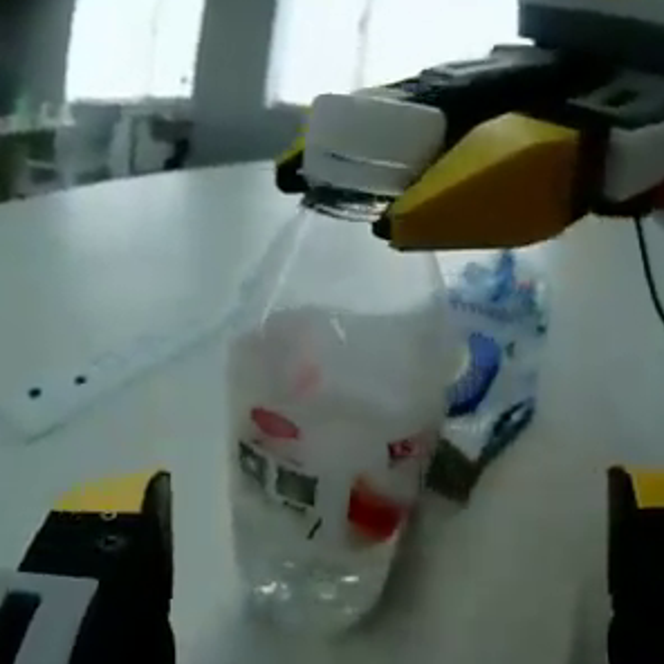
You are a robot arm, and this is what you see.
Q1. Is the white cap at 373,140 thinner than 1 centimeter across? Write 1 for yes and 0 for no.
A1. 0

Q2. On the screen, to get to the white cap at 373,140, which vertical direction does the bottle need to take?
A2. up

